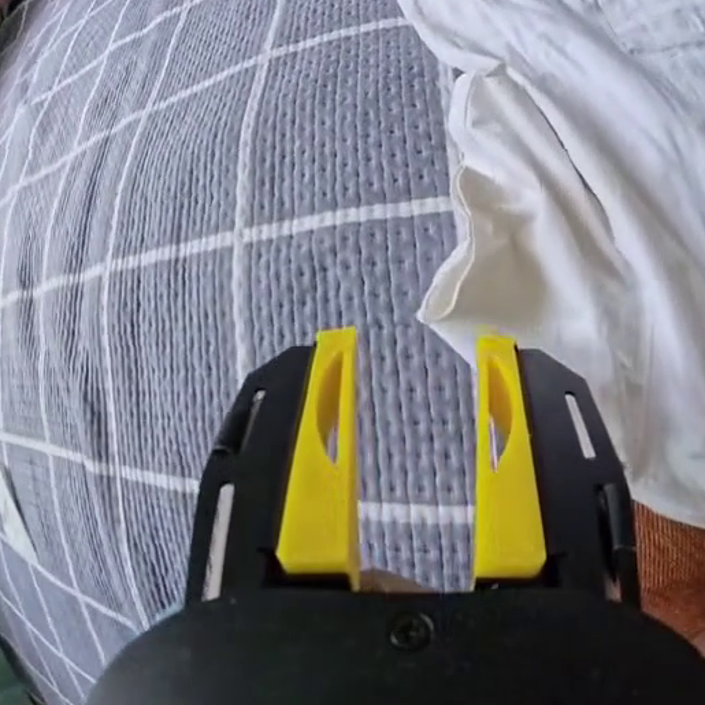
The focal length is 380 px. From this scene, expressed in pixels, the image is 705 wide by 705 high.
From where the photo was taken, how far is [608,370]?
0.756 feet

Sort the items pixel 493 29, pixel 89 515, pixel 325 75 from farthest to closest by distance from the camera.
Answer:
pixel 89 515 → pixel 325 75 → pixel 493 29

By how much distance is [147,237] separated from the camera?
42.5 cm

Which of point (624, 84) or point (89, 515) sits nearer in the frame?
point (624, 84)

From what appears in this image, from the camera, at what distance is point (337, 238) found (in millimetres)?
324

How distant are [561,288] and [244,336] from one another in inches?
10.95

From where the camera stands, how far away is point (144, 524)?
407 mm

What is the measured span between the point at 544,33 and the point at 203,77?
1.417 feet

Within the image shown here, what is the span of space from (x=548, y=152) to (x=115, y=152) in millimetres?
582

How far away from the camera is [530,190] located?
0.852ft

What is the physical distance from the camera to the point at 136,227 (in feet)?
1.429

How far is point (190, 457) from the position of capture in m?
0.381

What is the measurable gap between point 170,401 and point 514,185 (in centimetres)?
39.1

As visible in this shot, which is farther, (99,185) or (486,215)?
(99,185)

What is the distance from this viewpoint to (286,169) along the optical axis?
0.358 metres

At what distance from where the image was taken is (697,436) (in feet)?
0.645

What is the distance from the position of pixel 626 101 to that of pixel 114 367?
1.996 feet

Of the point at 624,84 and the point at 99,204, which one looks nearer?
the point at 624,84

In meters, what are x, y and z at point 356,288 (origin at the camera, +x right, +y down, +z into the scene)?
(0.003, -0.053, 0.315)

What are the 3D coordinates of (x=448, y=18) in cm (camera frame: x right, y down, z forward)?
(8.7, -35.4, 30.5)

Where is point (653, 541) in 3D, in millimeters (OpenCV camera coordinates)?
(218, 147, 209)

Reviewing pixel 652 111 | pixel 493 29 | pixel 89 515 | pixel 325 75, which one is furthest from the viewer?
pixel 89 515

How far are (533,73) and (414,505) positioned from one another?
0.394 m
